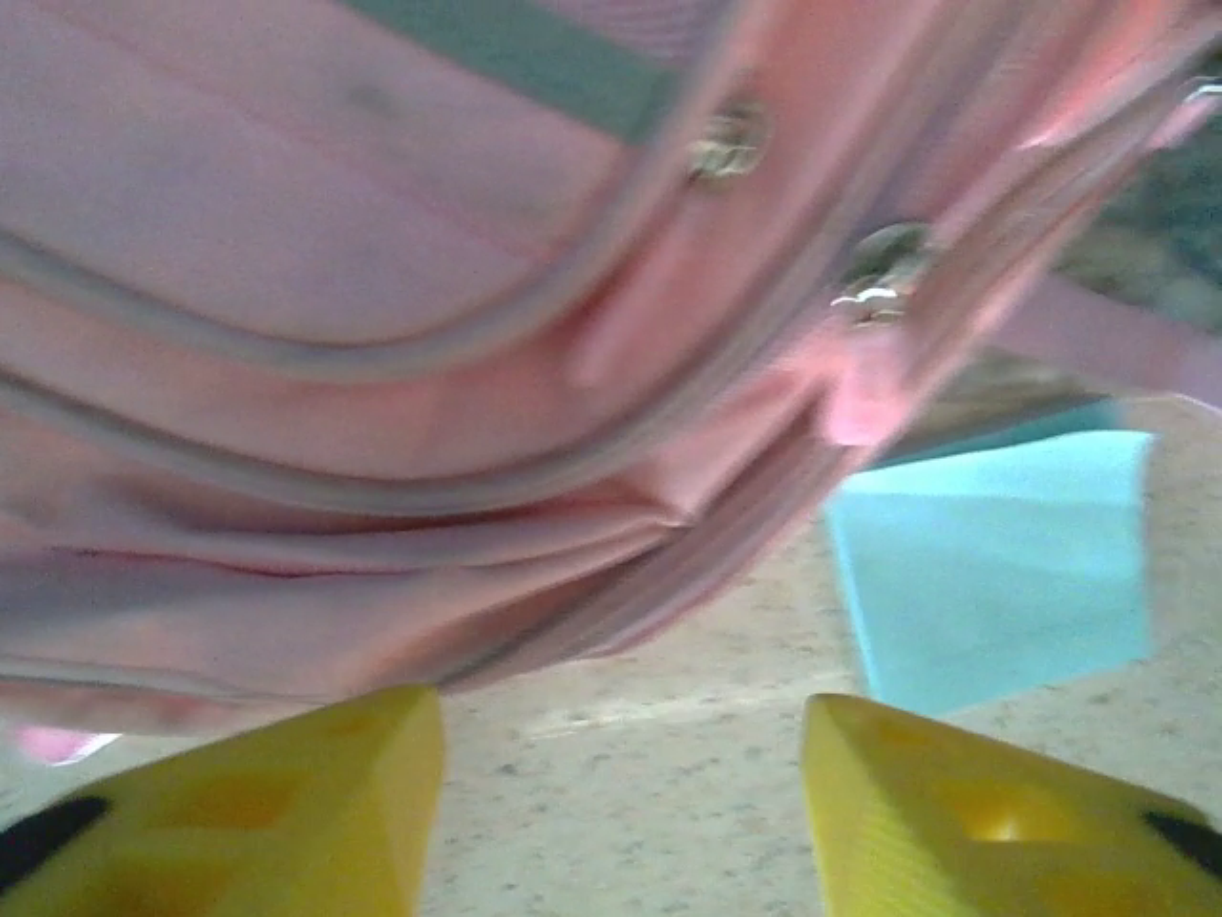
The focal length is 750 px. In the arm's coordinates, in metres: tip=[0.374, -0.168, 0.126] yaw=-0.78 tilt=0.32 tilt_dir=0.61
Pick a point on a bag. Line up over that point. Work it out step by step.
Bag: at (443, 333)
Where the gripper would land: (599, 516)
Offset right in the image ≈ -0.025 m
Offset up in the image ≈ 0.050 m
Image right, in the arm's axes = (cos(yaw), sin(yaw)) = (cos(-0.78), sin(-0.78)) = (0.711, -0.703)
Image up, in the arm's axes = (-sin(yaw), cos(yaw)) = (0.703, 0.711)
Move = offset right × image right + offset up × image up = -0.025 × (0.711, -0.703) + 0.050 × (0.703, 0.711) = (0.017, 0.053) m
Target = tip + move = (0.374, -0.168) + (0.017, 0.053) = (0.391, -0.115) m
Distance to move = √(0.017² + 0.053²) = 0.056 m
Lined up to begin with (within 0.02 m)? 0.056 ≥ 0.02, so no
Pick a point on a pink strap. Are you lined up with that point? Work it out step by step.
Pink strap: at (1066, 325)
Where the gripper would land: (599, 516)
Offset right in the image ≈ 0.123 m
Offset up in the image ≈ 0.052 m
Image right, in the arm's axes = (cos(yaw), sin(yaw)) = (cos(-0.78), sin(-0.78)) = (0.711, -0.703)
Image up, in the arm's axes = (-sin(yaw), cos(yaw)) = (0.703, 0.711)
Move = offset right × image right + offset up × image up = 0.123 × (0.711, -0.703) + 0.052 × (0.703, 0.711) = (0.124, -0.049) m
Target = tip + move = (0.374, -0.168) + (0.124, -0.049) = (0.498, -0.217) m
Distance to move = √(0.124² + (-0.049)²) = 0.133 m
Lined up (within 0.02 m)? 0.133 ≥ 0.02, so no
